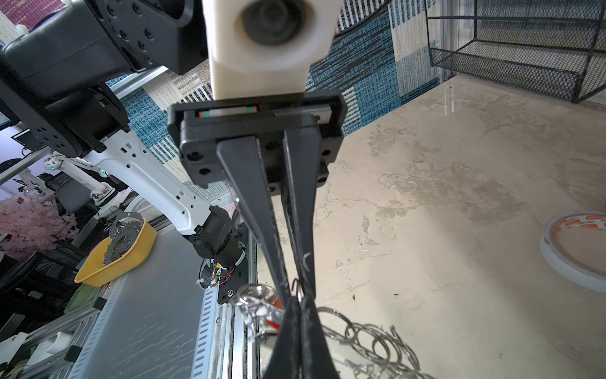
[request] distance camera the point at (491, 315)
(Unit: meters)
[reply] Close to 0.266 meters.
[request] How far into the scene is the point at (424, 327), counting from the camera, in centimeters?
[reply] 28.7 centimeters from the camera.
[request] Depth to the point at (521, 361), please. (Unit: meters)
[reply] The depth is 0.232 meters.
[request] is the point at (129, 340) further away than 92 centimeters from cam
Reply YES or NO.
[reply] NO
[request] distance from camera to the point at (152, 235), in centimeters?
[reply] The camera is 74.7 centimeters from the point at (152, 235).
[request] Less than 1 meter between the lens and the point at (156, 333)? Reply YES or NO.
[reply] YES
